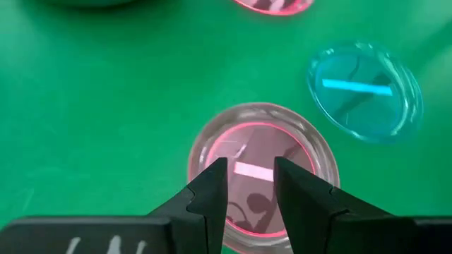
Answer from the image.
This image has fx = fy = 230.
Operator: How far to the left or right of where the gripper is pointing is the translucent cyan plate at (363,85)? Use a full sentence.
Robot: For the fingers to line up with the translucent cyan plate at (363,85), the hand should shift 17.2cm right.
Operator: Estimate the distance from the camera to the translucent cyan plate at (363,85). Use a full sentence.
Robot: In this image, the depth of the translucent cyan plate at (363,85) is roughly 30.7cm.
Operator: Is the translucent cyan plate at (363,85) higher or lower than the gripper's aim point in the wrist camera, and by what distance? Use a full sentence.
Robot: The gripper's vertical error to the translucent cyan plate at (363,85), expressed in its own frame, is 0.7cm up.
